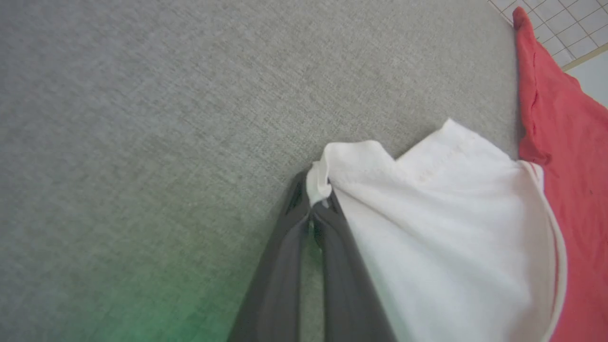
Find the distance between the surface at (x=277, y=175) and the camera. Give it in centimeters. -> 9.6 cm
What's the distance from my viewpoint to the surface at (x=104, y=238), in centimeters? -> 7.5 cm
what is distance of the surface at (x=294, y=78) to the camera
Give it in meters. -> 0.109 m
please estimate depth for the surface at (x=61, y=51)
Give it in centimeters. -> 8.3 cm
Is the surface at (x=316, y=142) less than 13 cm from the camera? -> yes
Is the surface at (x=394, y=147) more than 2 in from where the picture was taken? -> yes
